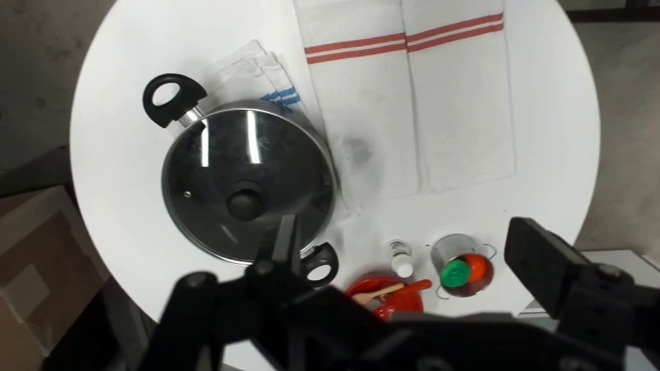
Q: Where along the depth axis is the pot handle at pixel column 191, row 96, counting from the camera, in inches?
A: about 19.3 inches
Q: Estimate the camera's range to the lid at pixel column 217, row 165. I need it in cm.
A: about 51.6 centimeters
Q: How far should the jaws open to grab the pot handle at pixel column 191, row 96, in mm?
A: about 76 millimeters
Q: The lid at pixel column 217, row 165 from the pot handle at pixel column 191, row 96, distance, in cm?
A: about 9.6 centimeters
